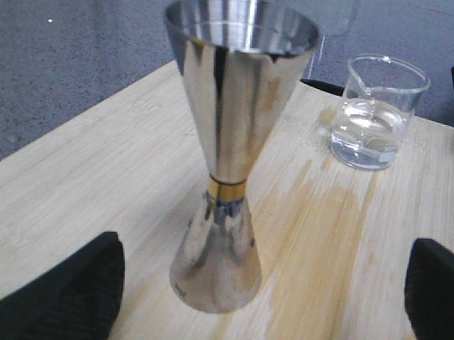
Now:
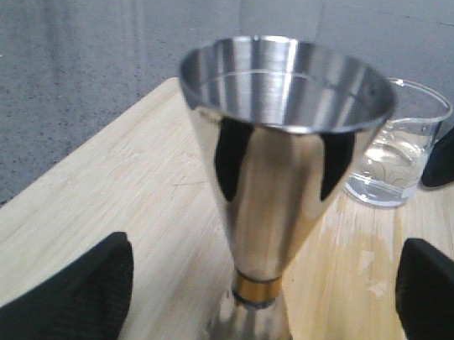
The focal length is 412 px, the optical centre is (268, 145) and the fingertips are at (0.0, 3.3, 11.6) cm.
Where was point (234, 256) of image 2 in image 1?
[207, 162]
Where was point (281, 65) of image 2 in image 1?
[244, 18]
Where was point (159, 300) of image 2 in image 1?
[160, 214]
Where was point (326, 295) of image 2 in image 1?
[296, 228]
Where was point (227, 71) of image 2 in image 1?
[202, 20]
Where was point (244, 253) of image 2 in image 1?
[214, 159]
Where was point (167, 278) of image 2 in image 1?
[169, 200]
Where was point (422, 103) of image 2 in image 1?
[402, 76]
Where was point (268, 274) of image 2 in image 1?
[233, 177]
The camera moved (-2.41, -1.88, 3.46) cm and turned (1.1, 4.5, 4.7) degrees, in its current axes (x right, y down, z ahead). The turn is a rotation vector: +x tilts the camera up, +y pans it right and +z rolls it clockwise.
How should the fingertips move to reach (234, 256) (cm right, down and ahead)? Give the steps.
Match in image 1: (207, 162)
Lens distortion: small
Without the rotation = (207, 162) rotated by (-1.1, -4.5, -4.7) degrees = (175, 177)
Disparity in y = 177 - 256 = -79 px
Pixels from centre = 177 - 145 = 32 px
Depth = (focal length · move down - pixels from centre · move ahead) / disparity = (412 · (-1.88) - 32 · 3.46) / (-79) = (-774.56 - 110.72) / (-79) = -885.28 / (-79) = 11.2 cm
Right of the camera = (x - centre x) · depth / focal length = (234 - 268) · 11.2 / 412 = -0.9 cm
Down from the camera = (y - centre y) · depth / focal length = (256 - 145) · 11.2 / 412 = 3.0 cm
From the fingertips = (right, down, depth) - fingertips = (-0.9, 3.0, 11.2) - (0.0, 3.3, 11.6) = (-0.9, -0.3, -0.4) cm
Between the fingers? yes
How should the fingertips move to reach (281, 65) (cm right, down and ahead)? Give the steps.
Match in image 1: (244, 18)
Lens distortion: small
Without the rotation = (244, 18) rotated by (-1.1, -4.5, -4.7) degrees = (202, 29)
Disparity in x = 202 - 281 = -79 px
Pixels from centre = 202 - 268 = -66 px
Depth = (focal length · move right - pixels from centre · move ahead) / disparity = (412 · (-2.41) - (-66) · 3.46) / (-79) = (-992.92 - (-228.36)) / (-79) = -764.56 / (-79) = 9.7 cm
Right of the camera = (x - centre x) · depth / focal length = (281 - 268) · 9.7 / 412 = 0.3 cm
Down from the camera = (y - centre y) · depth / focal length = (65 - 145) · 9.7 / 412 = -1.9 cm
From the fingertips = (right, down, depth) - fingertips = (0.3, -1.9, 9.7) - (0.0, 3.3, 11.6) = (0.3, -5.2, -1.9) cm
Between the fingers? no
